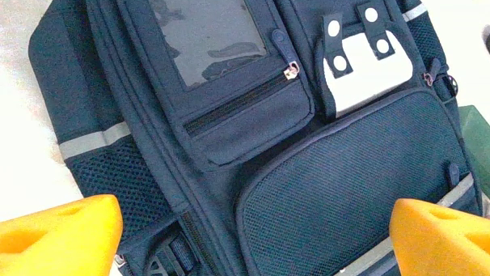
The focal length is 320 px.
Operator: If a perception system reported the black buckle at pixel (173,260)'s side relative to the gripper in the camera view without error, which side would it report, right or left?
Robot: left
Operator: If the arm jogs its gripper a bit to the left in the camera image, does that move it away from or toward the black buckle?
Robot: toward
